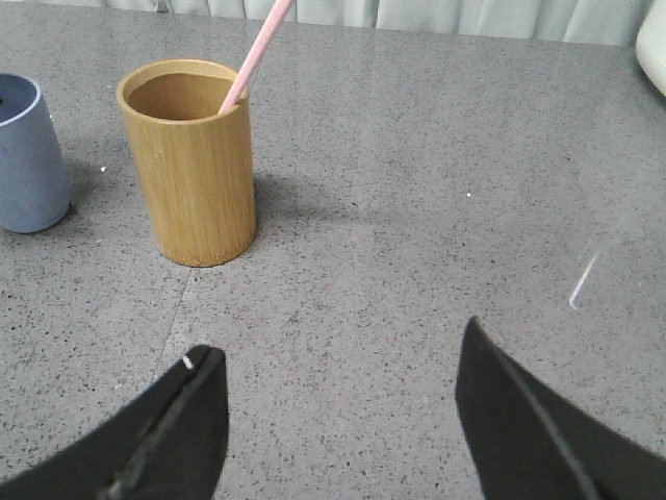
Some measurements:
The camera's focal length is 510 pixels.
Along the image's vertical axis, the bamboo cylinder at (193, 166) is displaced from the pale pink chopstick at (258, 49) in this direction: down.
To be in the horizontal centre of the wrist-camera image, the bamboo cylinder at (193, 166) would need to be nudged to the right.
